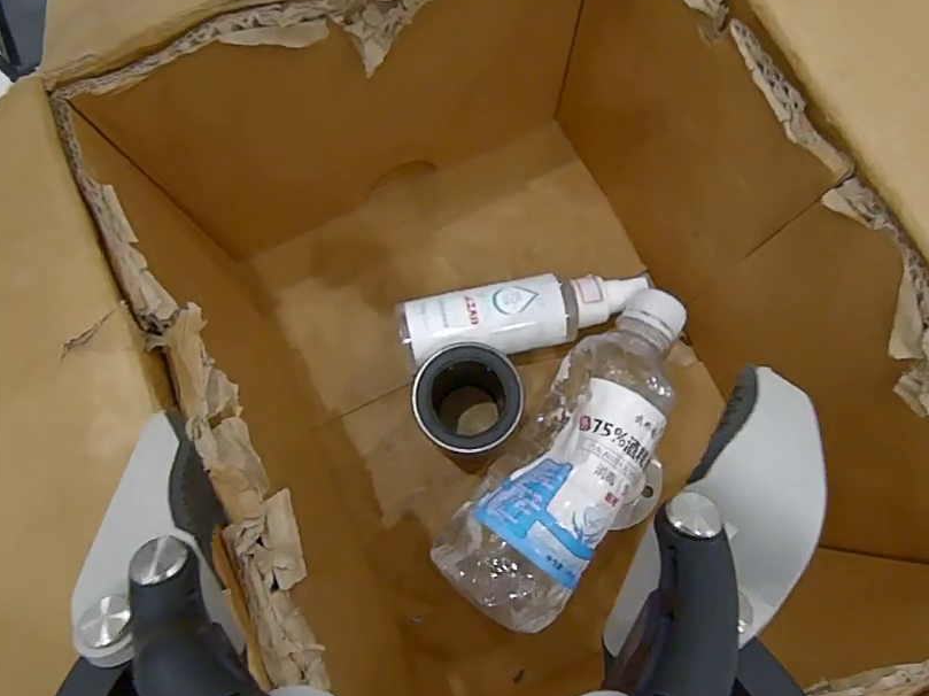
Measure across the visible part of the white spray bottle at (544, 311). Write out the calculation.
Actual span ≈ 12.8 cm
Edges: (401, 338), (634, 295)
Apparent span = √((634 - 401)² + (338 - 295)²) = 237 px
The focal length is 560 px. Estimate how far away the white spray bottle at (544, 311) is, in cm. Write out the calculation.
Distance = focal length × actual span / apparent span = 560 × 12.8 / 237 = 30.2 cm
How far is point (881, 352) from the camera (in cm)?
18.3
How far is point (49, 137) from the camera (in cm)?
19.0
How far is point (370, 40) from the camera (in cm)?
22.4
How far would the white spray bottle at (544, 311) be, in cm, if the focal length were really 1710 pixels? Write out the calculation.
Distance = focal length × actual span / apparent span = 1710 × 12.8 / 237 = 92.4 cm
